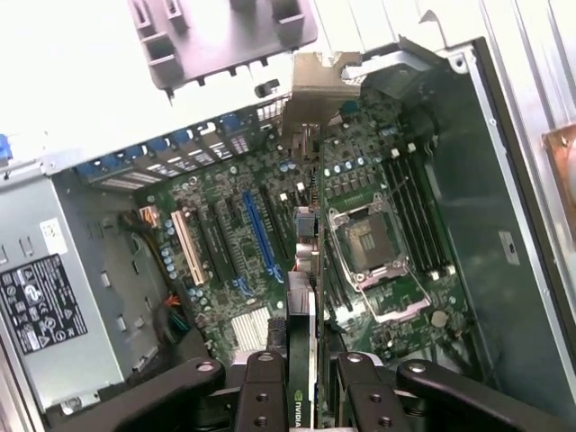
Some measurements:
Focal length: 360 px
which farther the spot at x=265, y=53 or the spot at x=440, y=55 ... spot at x=265, y=53
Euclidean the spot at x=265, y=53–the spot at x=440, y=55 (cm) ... 22.6
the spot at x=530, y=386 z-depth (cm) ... 34.1
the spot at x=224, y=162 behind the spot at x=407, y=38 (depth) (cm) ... 14.2
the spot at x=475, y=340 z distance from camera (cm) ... 42.7
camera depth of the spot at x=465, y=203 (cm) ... 35.1
